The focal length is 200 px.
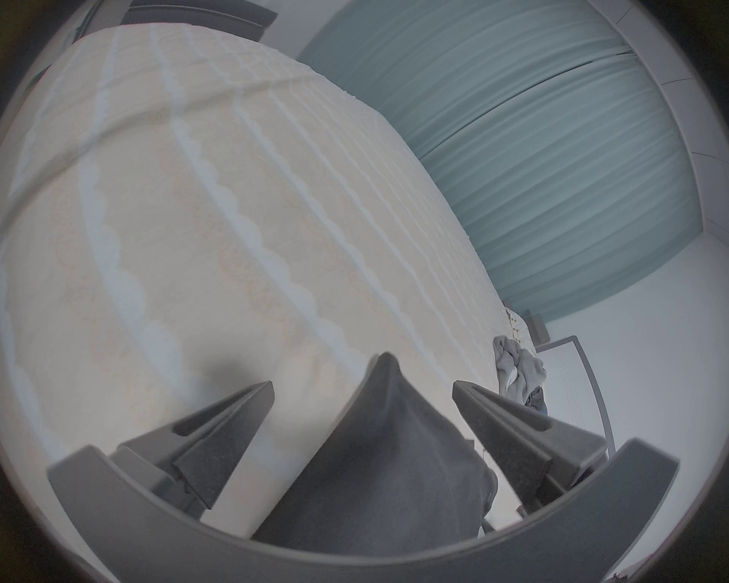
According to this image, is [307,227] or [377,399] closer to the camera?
[377,399]

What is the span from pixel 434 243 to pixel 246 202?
0.356 meters

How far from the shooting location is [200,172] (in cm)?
9.4

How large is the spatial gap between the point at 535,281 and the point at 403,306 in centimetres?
166.9

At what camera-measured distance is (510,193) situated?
1043 mm

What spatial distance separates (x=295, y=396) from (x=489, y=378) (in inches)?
16.51

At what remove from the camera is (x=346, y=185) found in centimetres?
21.9

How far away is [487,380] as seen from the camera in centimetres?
34.0

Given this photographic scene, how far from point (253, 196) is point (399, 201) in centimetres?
27.6

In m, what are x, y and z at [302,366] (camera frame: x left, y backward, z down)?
(0.034, -0.104, 0.042)

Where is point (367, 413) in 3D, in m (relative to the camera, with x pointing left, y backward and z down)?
(-0.002, -0.115, 0.078)

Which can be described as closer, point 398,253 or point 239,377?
point 239,377

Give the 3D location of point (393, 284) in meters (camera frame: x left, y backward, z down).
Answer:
(-0.031, -0.206, -0.008)

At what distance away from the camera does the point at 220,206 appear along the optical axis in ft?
0.327

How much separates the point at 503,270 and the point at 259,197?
1655 mm

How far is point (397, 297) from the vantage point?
0.202m

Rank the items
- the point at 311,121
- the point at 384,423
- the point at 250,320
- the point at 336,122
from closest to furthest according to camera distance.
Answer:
1. the point at 250,320
2. the point at 384,423
3. the point at 311,121
4. the point at 336,122

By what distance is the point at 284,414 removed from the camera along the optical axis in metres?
0.086

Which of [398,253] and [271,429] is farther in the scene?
[398,253]

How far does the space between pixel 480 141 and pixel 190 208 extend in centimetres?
154.7

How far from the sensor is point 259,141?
0.462 ft

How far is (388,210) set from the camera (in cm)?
28.0

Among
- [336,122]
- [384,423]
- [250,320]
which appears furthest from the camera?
[336,122]
